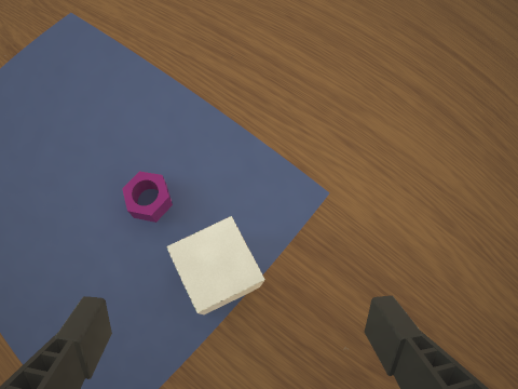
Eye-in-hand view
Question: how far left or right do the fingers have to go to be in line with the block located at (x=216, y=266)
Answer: 1.0 cm to the left

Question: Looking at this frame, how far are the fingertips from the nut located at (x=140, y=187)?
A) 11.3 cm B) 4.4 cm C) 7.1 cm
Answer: A

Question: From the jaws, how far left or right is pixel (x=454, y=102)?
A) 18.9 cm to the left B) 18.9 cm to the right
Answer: B

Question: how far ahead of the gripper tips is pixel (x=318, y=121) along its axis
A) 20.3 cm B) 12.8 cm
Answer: B

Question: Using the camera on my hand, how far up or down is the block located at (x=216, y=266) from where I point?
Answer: 0.5 cm up

